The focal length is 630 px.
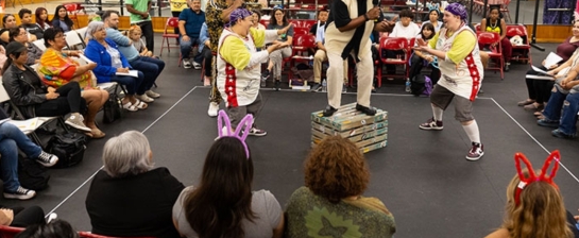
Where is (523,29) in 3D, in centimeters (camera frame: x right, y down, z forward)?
(387, -149, 1053)

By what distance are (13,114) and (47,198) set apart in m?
1.45

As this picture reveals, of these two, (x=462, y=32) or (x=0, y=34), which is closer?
(x=462, y=32)

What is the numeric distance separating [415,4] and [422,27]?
179 inches

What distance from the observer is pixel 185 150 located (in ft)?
19.3

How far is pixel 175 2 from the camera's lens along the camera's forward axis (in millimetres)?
12553

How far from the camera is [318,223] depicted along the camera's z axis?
2.69 m

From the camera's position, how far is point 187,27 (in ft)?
33.2

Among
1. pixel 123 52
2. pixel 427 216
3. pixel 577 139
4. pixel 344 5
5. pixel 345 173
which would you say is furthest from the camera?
pixel 123 52

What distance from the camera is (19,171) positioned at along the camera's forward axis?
4857 mm

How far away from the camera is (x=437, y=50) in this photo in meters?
5.68

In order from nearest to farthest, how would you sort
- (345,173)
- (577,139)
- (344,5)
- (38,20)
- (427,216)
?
1. (345,173)
2. (427,216)
3. (344,5)
4. (577,139)
5. (38,20)

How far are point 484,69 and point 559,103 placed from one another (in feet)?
10.5

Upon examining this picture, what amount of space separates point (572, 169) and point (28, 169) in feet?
14.7

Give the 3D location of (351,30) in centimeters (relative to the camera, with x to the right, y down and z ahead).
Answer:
(54, -77, 552)

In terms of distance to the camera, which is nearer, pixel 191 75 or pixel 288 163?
pixel 288 163

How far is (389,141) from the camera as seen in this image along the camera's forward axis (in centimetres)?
623

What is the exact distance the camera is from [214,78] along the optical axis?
6.90 metres

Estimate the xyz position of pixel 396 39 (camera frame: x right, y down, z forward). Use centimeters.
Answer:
(149, -110, 881)

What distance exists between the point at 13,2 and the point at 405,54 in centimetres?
1209

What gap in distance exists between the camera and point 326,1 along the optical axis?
46.8 feet

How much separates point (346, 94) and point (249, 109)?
9.06 feet

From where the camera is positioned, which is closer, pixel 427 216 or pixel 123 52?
pixel 427 216
